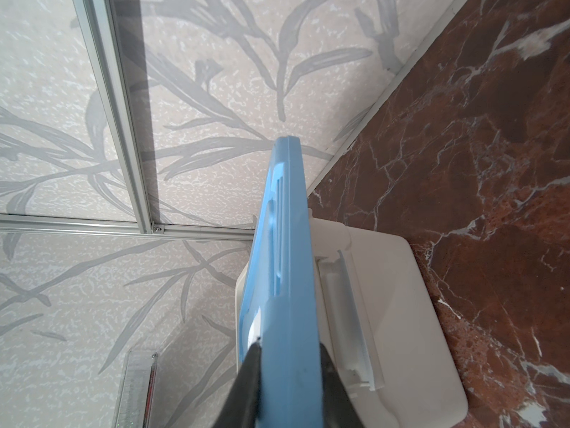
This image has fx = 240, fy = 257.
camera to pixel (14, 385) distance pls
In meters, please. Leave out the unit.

0.503

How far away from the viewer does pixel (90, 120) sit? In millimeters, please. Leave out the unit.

404

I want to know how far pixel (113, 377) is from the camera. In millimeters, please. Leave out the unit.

564

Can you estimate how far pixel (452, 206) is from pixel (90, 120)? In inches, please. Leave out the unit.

21.6

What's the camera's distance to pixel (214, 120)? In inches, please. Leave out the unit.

17.0

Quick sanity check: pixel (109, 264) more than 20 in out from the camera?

Yes

